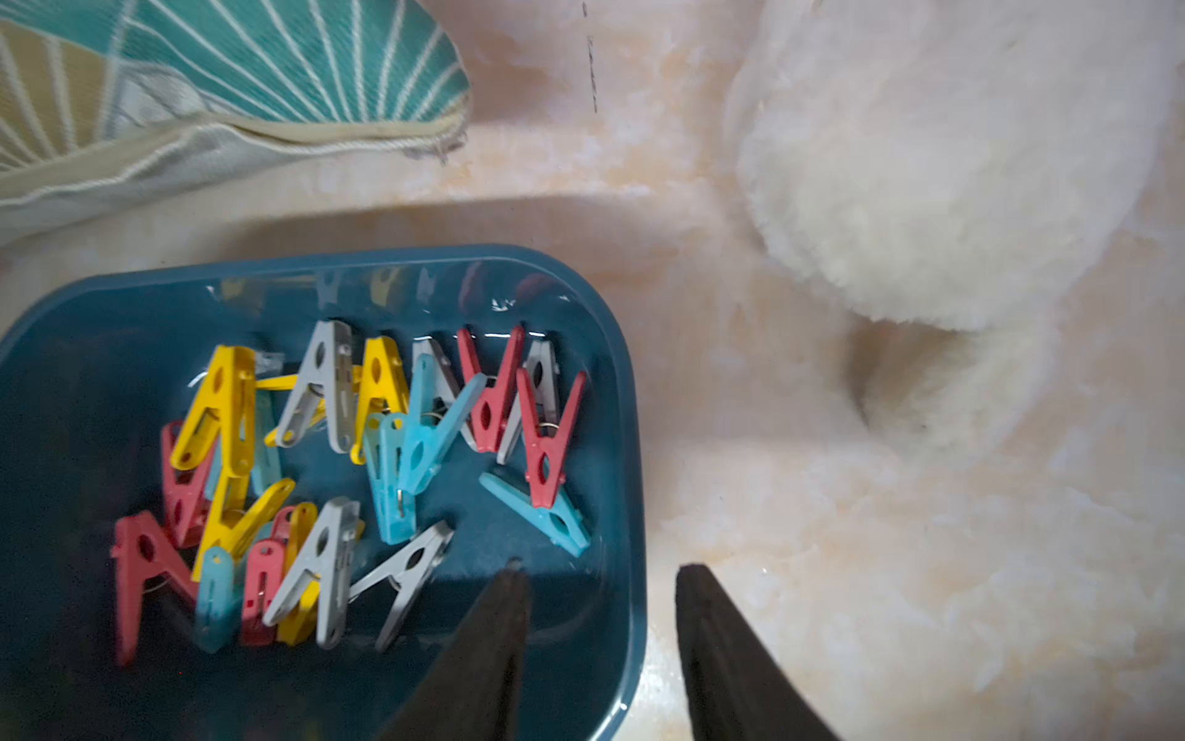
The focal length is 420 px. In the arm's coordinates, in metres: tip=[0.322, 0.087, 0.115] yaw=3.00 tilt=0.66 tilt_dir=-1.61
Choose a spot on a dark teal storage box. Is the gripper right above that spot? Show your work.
Dark teal storage box: at (105, 351)
Going straight down, the gripper lands at: (613, 528)
Gap right in the picture: about -0.222 m
Gap up in the picture: about 0.068 m
Picture right, in the arm's axes = (cos(yaw), sin(yaw)) = (cos(3.00), sin(3.00)) = (-0.990, 0.141)
Picture up, in the arm's axes = (-sin(yaw), cos(yaw)) = (-0.141, -0.990)
Move = gap right * picture right + gap up * picture up = -0.222 * (-0.990, 0.141) + 0.068 * (-0.141, -0.990) = (0.210, -0.099) m
New position = tip + move = (0.322, 0.087) + (0.210, -0.099) = (0.532, -0.012) m
Distance to move = sqrt(0.210^2 + (-0.099)^2) = 0.232 m
Lined up (within 0.02 m)? 0.232 >= 0.02, so no
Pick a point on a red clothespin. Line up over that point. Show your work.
Red clothespin: at (145, 557)
Going straight down, the gripper lands at: (613, 528)
Gap right in the picture: about -0.211 m
Gap up in the picture: about -0.015 m
Picture right, in the arm's axes = (cos(yaw), sin(yaw)) = (cos(3.00), sin(3.00)) = (-0.990, 0.141)
Picture up, in the arm's axes = (-sin(yaw), cos(yaw)) = (-0.141, -0.990)
Move = gap right * picture right + gap up * picture up = -0.211 * (-0.990, 0.141) + (-0.015) * (-0.141, -0.990) = (0.211, -0.015) m
New position = tip + move = (0.322, 0.087) + (0.211, -0.015) = (0.533, 0.072) m
Distance to move = sqrt(0.211^2 + (-0.015)^2) = 0.212 m
Lined up already (within 0.02 m)? 0.212 >= 0.02, so no
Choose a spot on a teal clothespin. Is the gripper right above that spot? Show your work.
Teal clothespin: at (220, 590)
Going straight down, the gripper lands at: (613, 528)
Gap right in the picture: about -0.173 m
Gap up in the picture: about -0.027 m
Picture right, in the arm's axes = (cos(yaw), sin(yaw)) = (cos(3.00), sin(3.00)) = (-0.990, 0.141)
Picture up, in the arm's axes = (-sin(yaw), cos(yaw)) = (-0.141, -0.990)
Move = gap right * picture right + gap up * picture up = -0.173 * (-0.990, 0.141) + (-0.027) * (-0.141, -0.990) = (0.175, 0.002) m
New position = tip + move = (0.322, 0.087) + (0.175, 0.002) = (0.497, 0.089) m
Distance to move = sqrt(0.175^2 + 0.002^2) = 0.175 m
Lined up (within 0.02 m)? 0.175 >= 0.02, so no
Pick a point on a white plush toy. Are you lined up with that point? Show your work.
White plush toy: at (944, 134)
Going straight down, the gripper lands at: (613, 528)
Gap right in the picture: about 0.090 m
Gap up in the picture: about 0.109 m
Picture right, in the arm's axes = (cos(yaw), sin(yaw)) = (cos(3.00), sin(3.00)) = (-0.990, 0.141)
Picture up, in the arm's axes = (-sin(yaw), cos(yaw)) = (-0.141, -0.990)
Move = gap right * picture right + gap up * picture up = 0.090 * (-0.990, 0.141) + 0.109 * (-0.141, -0.990) = (-0.104, -0.095) m
New position = tip + move = (0.322, 0.087) + (-0.104, -0.095) = (0.218, -0.008) m
Distance to move = sqrt((-0.104)^2 + (-0.095)^2) = 0.141 m
Lined up (within 0.02 m)? 0.141 >= 0.02, so no
